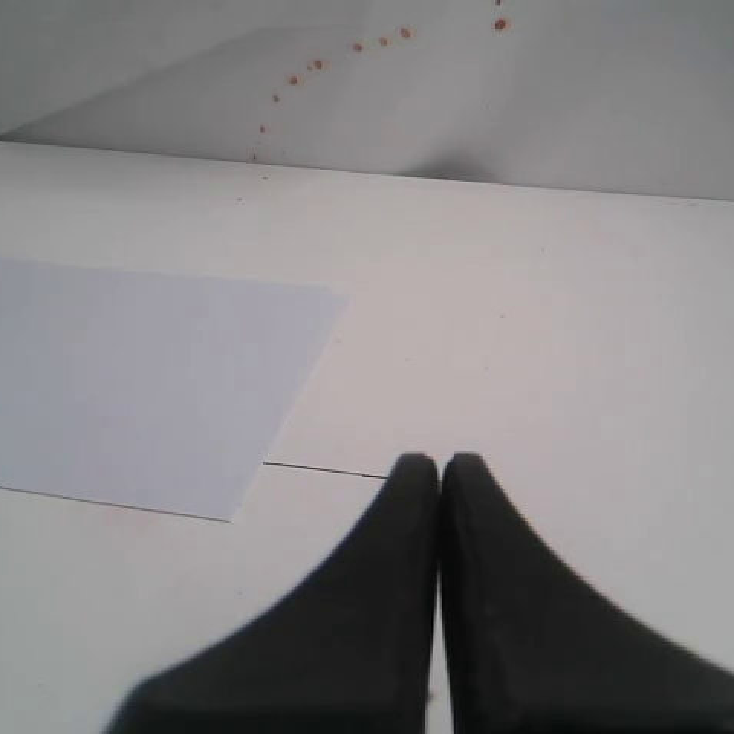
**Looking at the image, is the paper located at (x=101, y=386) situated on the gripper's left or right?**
left

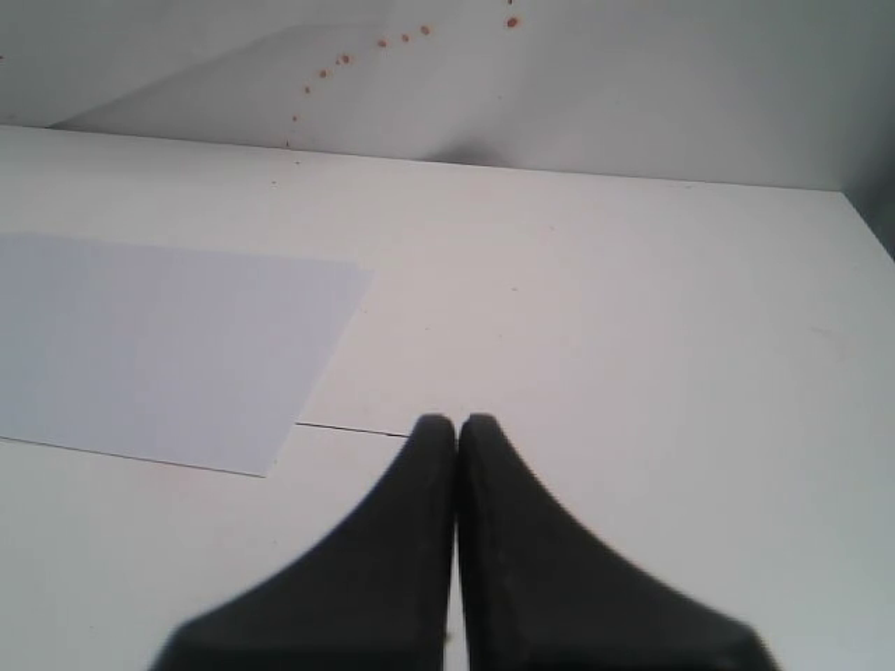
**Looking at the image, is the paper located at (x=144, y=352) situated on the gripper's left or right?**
left

